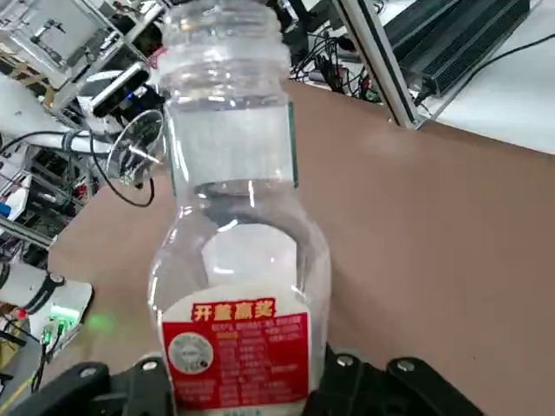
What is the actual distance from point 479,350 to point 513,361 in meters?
0.036

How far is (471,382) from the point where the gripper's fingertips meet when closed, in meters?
0.388

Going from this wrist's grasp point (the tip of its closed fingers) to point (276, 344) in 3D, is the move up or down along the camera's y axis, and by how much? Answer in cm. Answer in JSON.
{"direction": "up", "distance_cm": 1.7}

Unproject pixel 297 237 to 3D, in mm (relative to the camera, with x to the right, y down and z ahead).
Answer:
(6, 8, 101)

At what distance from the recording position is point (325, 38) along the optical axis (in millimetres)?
1006

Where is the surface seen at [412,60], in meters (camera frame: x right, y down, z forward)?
(0.285, -0.318, 0.710)

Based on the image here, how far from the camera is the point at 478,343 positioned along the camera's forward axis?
0.427m

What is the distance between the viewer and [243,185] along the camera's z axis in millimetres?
100

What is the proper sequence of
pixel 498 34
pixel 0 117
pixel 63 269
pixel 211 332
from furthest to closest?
pixel 63 269
pixel 498 34
pixel 0 117
pixel 211 332

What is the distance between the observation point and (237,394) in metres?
0.096

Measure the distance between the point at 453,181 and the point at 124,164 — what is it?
522 millimetres

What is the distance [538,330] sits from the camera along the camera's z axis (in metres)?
0.401

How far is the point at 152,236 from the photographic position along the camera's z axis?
3.420 ft

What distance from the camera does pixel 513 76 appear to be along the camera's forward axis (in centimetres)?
60.8

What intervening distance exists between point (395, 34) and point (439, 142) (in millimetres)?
338

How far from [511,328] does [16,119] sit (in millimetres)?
794

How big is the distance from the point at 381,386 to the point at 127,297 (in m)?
0.979

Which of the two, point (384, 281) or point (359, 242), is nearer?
point (384, 281)

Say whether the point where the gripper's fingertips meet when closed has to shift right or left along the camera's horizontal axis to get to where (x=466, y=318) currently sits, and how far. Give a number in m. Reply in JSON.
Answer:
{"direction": "right", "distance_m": 0.262}

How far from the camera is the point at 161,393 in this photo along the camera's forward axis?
0.291 ft

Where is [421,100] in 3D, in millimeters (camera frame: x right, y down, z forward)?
(296, -228, 693)

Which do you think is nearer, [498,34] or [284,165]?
[284,165]

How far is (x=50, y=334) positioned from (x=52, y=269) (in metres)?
0.509

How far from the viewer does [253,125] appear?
0.318ft

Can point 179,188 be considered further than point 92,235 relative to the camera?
No

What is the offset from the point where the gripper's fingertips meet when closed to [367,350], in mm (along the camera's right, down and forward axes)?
(141, 157, 345)

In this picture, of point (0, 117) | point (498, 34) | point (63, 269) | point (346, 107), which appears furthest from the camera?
point (63, 269)
